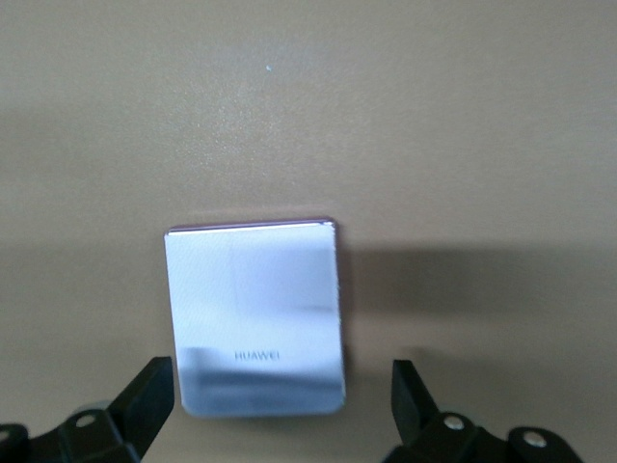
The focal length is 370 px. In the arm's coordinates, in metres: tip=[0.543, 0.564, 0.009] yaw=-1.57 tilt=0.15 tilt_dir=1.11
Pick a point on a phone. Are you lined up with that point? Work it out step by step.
Phone: at (255, 318)
Spot straight below the gripper: (286, 368)
Offset right in the image ≈ -0.013 m
Offset up in the image ≈ 0.022 m
Image right, in the arm's axes = (cos(yaw), sin(yaw)) = (cos(-1.57), sin(-1.57)) = (0.001, -1.000)
Image up, in the arm's axes = (-sin(yaw), cos(yaw)) = (1.000, 0.001)
Move = offset right * image right + offset up * image up = -0.013 * (0.001, -1.000) + 0.022 * (1.000, 0.001) = (0.022, 0.013) m
Target = tip + move = (0.543, 0.564) + (0.022, 0.013) = (0.565, 0.577) m
Distance to move = sqrt(0.022^2 + 0.013^2) = 0.026 m
Lined up (within 0.02 m)? 0.026 >= 0.02, so no
